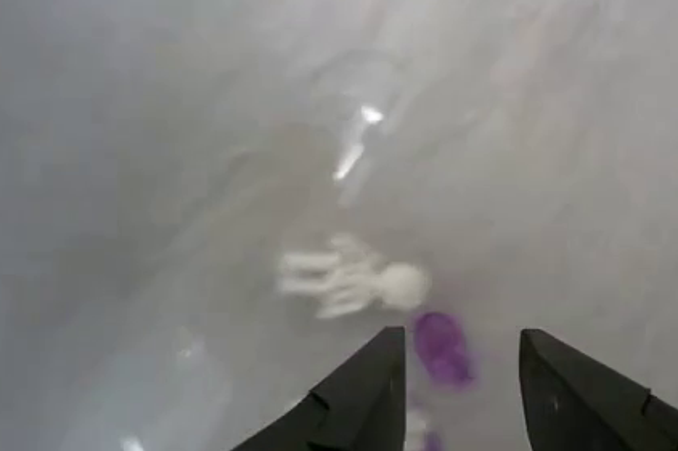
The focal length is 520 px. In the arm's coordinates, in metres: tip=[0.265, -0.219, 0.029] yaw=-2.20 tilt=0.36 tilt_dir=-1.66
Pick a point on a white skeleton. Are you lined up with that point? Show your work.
White skeleton: pixel (354, 280)
Spot straight below the gripper: (419, 313)
Gap right in the image ≈ -0.019 m
Gap up in the image ≈ 0.012 m
Image right, in the arm's axes = (cos(yaw), sin(yaw)) = (cos(-2.20), sin(-2.20)) = (-0.589, -0.808)
Image up, in the arm's axes = (-sin(yaw), cos(yaw)) = (0.808, -0.589)
Move = gap right × image right + gap up × image up = -0.019 × (-0.589, -0.808) + 0.012 × (0.808, -0.589) = (0.021, 0.008) m
Target = tip + move = (0.265, -0.219) + (0.021, 0.008) = (0.286, -0.211) m
Distance to move = √(0.021² + 0.008²) = 0.022 m
Lined up (within 0.02 m)? 0.022 ≥ 0.02, so no
